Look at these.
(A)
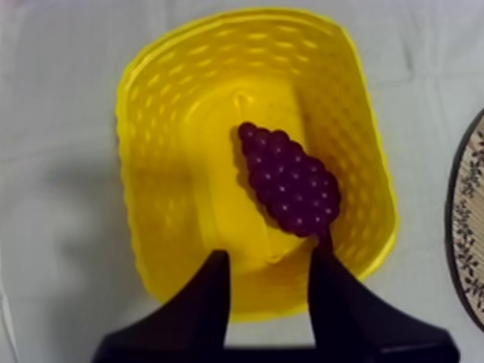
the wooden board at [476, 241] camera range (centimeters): 33.1
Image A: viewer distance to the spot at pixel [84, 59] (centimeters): 41.2
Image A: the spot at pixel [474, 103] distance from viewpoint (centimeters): 35.3
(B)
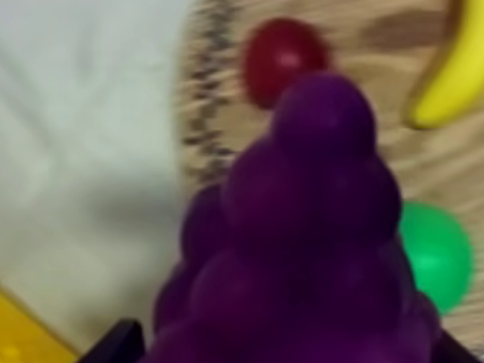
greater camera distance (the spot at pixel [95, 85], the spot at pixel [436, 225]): spot at pixel [95, 85]
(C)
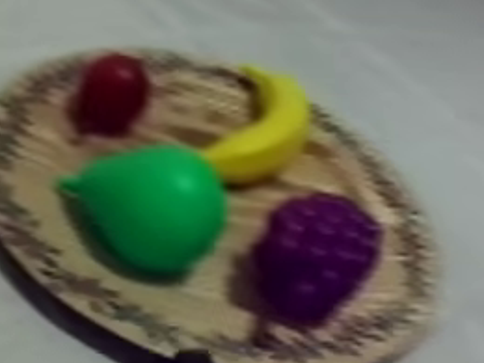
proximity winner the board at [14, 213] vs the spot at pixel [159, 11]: board at [14, 213]
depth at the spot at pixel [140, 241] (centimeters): 37.2
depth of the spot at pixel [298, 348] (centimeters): 38.1
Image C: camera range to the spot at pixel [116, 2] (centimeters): 66.6
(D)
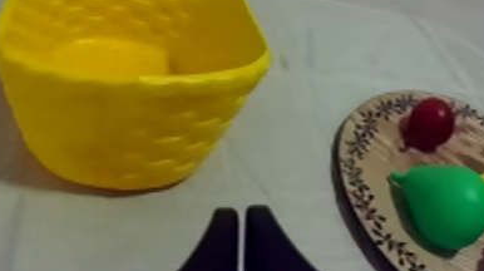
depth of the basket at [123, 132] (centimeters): 29.8
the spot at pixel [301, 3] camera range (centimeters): 68.3
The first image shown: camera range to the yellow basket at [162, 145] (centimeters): 34.9
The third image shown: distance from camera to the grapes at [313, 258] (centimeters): 38.2
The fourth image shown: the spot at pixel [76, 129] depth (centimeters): 29.3
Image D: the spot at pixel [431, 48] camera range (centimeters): 68.6
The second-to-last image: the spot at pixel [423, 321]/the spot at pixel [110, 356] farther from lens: spot at pixel [423, 321]
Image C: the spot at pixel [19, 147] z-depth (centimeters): 43.2
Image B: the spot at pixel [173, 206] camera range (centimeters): 36.0
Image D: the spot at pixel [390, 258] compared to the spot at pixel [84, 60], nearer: spot at pixel [390, 258]
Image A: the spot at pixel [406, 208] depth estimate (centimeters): 35.3
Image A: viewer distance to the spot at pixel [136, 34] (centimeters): 40.6
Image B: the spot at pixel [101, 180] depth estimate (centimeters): 36.9
